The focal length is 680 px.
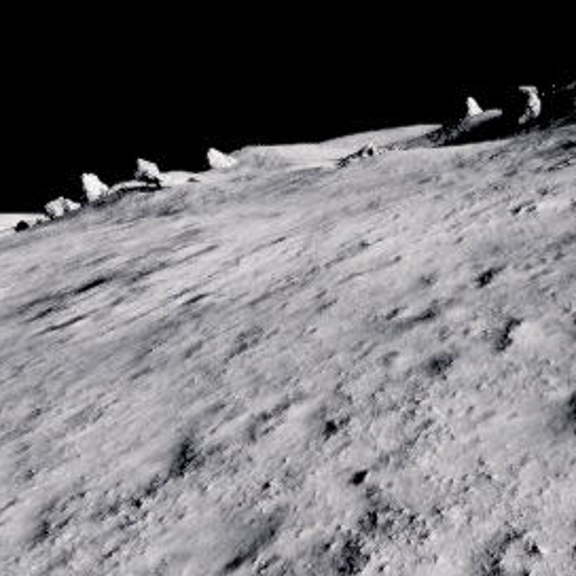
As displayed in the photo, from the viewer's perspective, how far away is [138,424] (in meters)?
10.7

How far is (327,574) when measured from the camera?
650cm

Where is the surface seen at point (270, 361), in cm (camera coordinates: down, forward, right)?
(137, 1221, -35)

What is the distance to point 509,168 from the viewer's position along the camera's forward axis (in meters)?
26.8

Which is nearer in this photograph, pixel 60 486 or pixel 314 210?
pixel 60 486

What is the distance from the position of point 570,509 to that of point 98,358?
10158 mm

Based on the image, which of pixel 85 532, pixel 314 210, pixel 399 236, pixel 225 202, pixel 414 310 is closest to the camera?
pixel 85 532

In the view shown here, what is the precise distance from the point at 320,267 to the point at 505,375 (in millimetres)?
8080

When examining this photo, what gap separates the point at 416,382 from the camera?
10.2 m

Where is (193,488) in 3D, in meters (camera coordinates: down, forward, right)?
(2.64, 8.53, -1.24)

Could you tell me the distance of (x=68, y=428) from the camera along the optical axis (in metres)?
11.1

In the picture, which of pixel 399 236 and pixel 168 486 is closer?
pixel 168 486

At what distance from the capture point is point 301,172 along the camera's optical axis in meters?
44.9

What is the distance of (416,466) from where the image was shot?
8083 millimetres

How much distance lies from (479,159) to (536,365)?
23.5m

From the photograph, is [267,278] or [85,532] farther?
[267,278]

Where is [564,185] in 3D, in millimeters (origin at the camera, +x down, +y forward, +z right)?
(-2631, 20591, 7638)

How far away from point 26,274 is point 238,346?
1286 centimetres

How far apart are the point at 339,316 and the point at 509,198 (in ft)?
29.9

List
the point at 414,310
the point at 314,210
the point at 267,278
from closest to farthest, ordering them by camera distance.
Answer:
the point at 414,310, the point at 267,278, the point at 314,210

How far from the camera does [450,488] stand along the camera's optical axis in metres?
7.55

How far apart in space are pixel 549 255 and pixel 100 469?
10.0 m

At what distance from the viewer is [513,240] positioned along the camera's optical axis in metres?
16.2
